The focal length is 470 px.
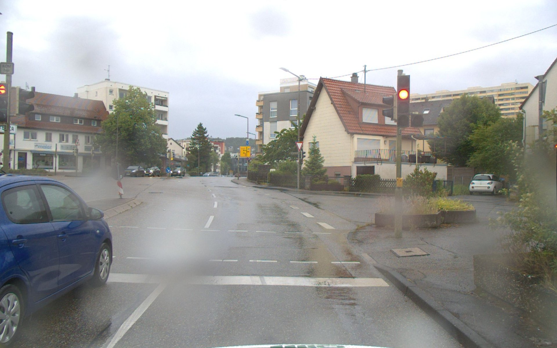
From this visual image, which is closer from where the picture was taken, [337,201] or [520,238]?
[520,238]

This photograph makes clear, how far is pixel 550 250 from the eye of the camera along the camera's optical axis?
4920 mm

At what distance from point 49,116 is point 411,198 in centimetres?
7618

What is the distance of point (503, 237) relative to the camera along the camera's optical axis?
561 centimetres

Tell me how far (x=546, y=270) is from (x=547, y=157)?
3.45 feet

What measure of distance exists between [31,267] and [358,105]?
119 ft

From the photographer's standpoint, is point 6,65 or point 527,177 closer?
point 527,177

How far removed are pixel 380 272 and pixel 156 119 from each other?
76.5 meters

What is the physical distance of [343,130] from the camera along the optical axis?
3858cm

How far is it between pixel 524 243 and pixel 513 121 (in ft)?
105

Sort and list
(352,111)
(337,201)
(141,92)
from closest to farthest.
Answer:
1. (337,201)
2. (352,111)
3. (141,92)

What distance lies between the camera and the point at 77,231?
5283 mm

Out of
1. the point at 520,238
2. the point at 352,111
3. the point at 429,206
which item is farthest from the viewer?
the point at 352,111

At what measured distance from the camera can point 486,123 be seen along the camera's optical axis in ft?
120

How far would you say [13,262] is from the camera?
385 cm

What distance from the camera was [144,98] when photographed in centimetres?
7784

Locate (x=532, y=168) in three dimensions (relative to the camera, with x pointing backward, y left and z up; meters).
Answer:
(-5.04, -2.68, 0.02)

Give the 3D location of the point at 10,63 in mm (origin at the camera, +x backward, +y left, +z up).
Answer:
(-10060, 5857, 2193)

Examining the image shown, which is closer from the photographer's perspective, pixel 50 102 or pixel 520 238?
pixel 520 238

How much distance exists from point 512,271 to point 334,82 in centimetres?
3711

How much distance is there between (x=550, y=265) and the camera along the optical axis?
15.0ft

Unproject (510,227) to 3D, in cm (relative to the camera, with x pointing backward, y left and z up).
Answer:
(-544, -264, -63)

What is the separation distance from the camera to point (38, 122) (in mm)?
74934
